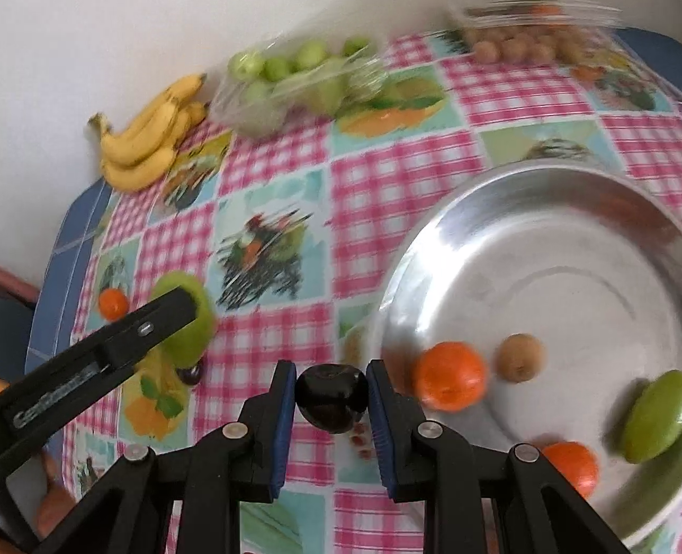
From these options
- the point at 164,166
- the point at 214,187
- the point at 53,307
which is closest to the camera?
the point at 214,187

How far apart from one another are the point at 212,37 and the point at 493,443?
1.686 ft

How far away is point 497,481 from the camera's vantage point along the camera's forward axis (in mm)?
61

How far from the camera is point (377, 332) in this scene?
0.17 metres

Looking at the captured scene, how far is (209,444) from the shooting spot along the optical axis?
0.07m

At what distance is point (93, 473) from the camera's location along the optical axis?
0.25m

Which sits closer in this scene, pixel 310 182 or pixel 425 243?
pixel 425 243

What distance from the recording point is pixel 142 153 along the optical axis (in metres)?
0.36

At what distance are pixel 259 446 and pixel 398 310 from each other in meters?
0.12

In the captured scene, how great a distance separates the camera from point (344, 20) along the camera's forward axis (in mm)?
314

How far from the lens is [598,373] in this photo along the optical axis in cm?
14.3

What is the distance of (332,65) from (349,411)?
277 millimetres

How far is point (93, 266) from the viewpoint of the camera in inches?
15.42

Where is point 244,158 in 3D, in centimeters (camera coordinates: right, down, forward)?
(-10.3, -12.9, 32.5)

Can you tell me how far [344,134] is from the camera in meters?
0.28

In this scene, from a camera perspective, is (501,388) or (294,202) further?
(294,202)

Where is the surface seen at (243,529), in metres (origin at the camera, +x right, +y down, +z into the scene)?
(-0.070, 0.187, 0.179)

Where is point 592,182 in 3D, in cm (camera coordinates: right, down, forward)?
(16.3, -6.1, 15.7)

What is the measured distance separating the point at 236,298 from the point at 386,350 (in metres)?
0.14

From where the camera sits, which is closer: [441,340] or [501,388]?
[501,388]

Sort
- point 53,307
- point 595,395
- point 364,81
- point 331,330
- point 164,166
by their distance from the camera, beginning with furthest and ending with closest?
1. point 53,307
2. point 164,166
3. point 364,81
4. point 331,330
5. point 595,395

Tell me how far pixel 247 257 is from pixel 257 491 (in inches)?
9.03

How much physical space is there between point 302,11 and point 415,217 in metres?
0.31
